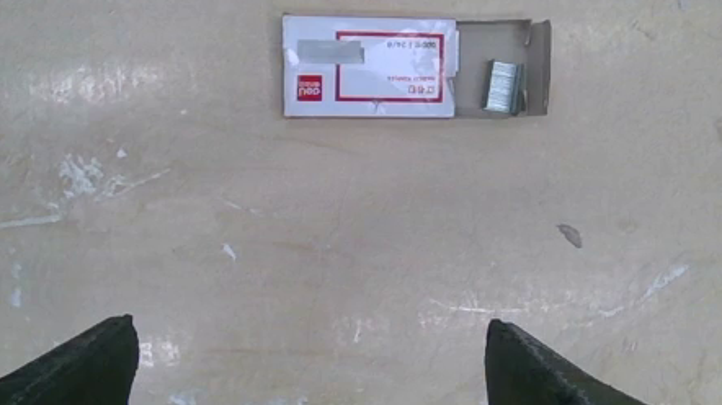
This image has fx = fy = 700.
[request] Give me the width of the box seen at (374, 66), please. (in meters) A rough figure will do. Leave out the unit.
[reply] 0.04
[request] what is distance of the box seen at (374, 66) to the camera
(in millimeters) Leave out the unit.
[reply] 275
